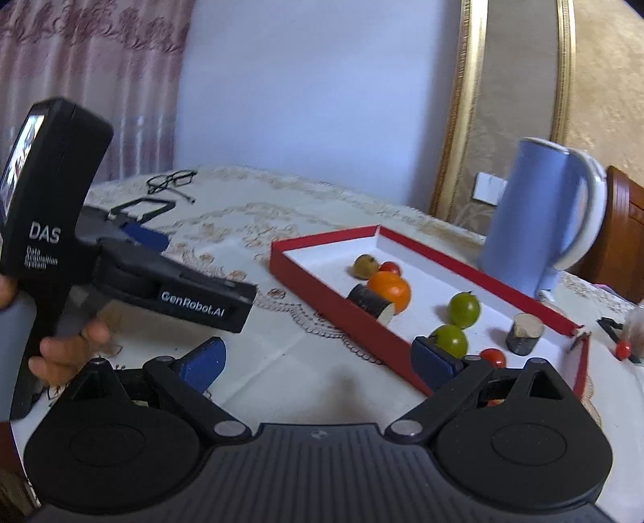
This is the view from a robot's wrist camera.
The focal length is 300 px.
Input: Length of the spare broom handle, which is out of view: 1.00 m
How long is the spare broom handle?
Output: The spare broom handle is 1.00 m long.
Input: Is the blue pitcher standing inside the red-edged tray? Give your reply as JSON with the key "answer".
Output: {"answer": "no"}
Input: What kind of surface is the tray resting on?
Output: The tray is resting on a table covered with a pale, patterned tablecloth.
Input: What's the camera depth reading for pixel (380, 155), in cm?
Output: 101.4
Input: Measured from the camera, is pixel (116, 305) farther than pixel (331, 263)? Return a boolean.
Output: False
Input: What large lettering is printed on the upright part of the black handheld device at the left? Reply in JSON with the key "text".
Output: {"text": "DAS"}
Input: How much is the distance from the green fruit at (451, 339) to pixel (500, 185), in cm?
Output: 83.3
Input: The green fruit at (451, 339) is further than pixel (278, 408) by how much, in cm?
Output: 3.6
